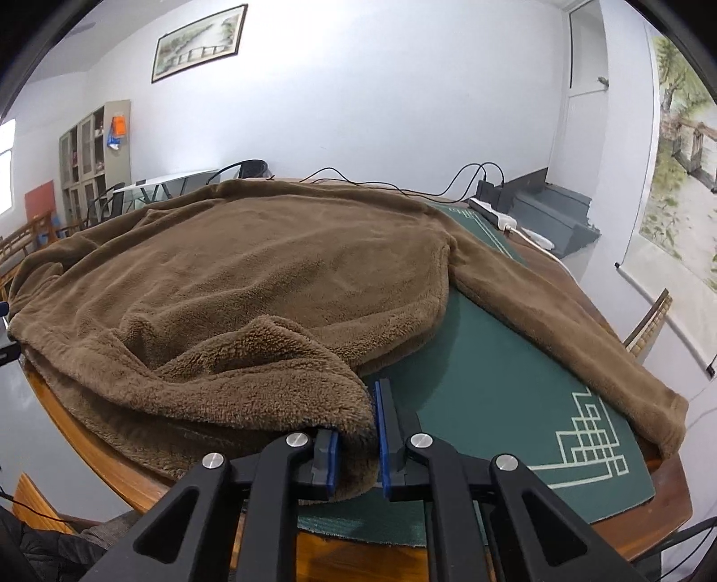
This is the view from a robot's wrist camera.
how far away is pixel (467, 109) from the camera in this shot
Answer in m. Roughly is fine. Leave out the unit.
1.6

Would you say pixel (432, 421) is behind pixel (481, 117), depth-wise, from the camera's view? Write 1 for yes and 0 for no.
0

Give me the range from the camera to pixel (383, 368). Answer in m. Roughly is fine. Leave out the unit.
0.2

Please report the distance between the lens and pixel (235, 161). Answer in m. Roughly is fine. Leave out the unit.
2.1

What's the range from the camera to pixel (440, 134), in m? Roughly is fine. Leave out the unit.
1.8

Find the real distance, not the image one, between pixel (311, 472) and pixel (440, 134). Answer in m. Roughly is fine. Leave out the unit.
2.3

